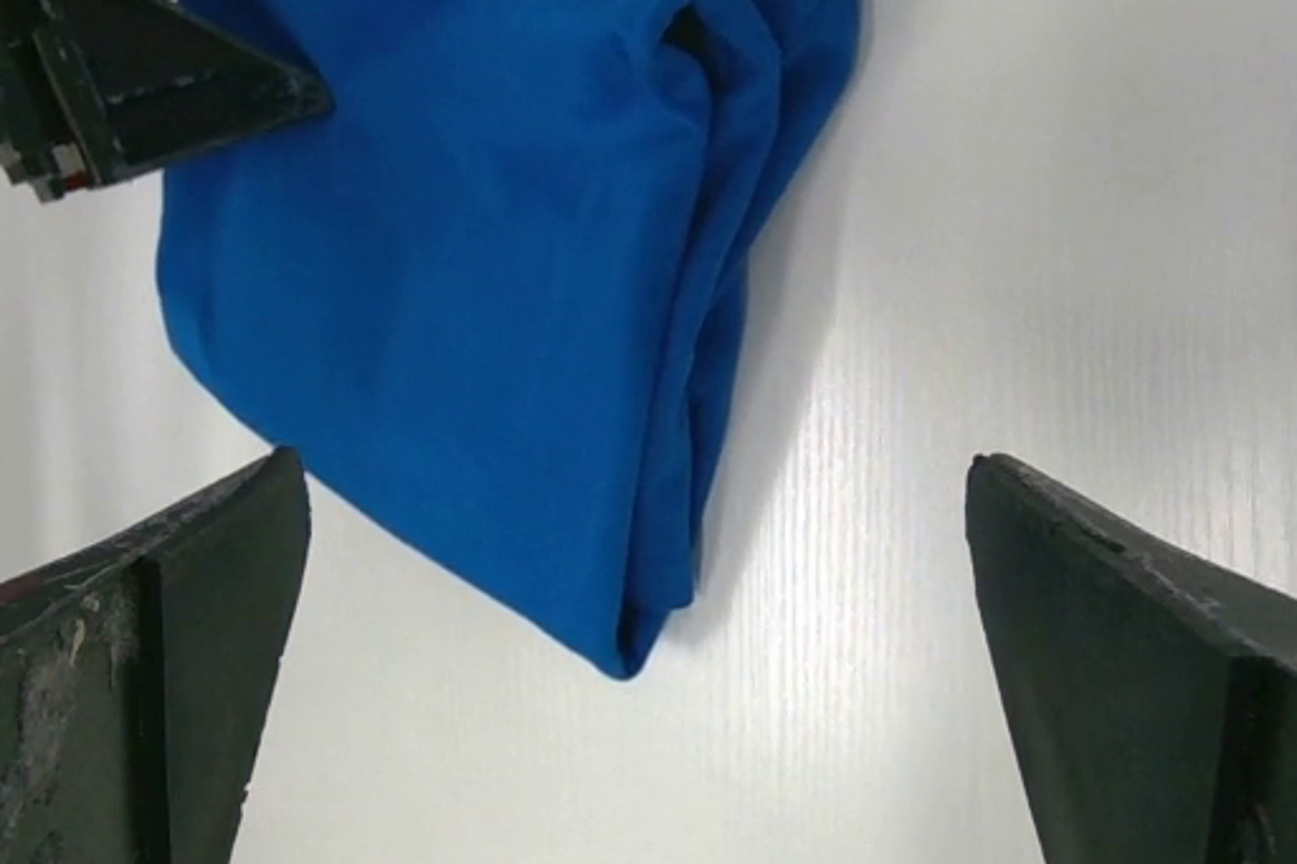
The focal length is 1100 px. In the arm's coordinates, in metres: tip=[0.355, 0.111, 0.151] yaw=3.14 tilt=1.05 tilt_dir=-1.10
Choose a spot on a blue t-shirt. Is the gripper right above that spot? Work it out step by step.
Blue t-shirt: at (452, 264)
Going straight down, the gripper lands at: (1003, 419)
Gap right in the image ≈ -0.165 m
Gap up in the image ≈ 0.041 m
Image right, in the arm's axes = (cos(yaw), sin(yaw)) = (cos(3.14), sin(3.14)) = (-1.000, 0.002)
Image up, in the arm's axes = (-sin(yaw), cos(yaw)) = (-0.002, -1.000)
Move = gap right * image right + gap up * image up = -0.165 * (-1.000, 0.002) + 0.041 * (-0.002, -1.000) = (0.165, -0.041) m
New position = tip + move = (0.355, 0.111) + (0.165, -0.041) = (0.520, 0.070) m
Length of the move = sqrt(0.165^2 + (-0.041)^2) = 0.170 m
Lined up (within 0.02 m)? 0.170 >= 0.02, so no
